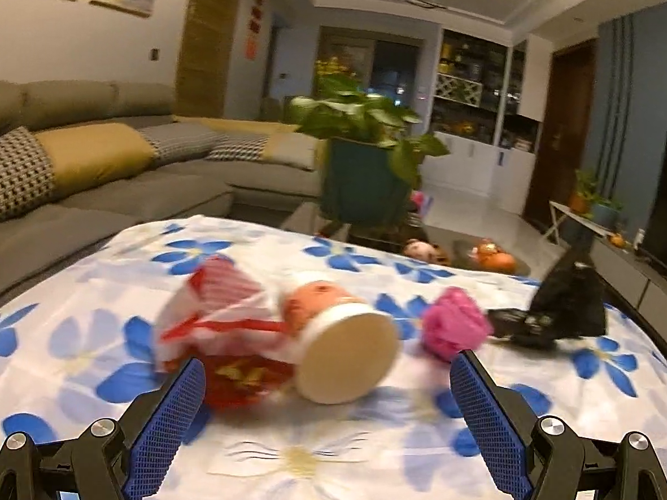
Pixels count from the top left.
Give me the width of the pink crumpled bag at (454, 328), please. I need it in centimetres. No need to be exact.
Probably around 6 centimetres.
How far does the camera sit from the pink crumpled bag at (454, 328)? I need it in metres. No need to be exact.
I'd say 0.25 metres.
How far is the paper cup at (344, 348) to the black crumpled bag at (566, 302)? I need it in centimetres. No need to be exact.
22 centimetres or so.
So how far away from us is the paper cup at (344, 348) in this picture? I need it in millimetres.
Somewhere near 198 millimetres.
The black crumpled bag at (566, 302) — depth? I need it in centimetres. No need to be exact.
Close to 26 centimetres.
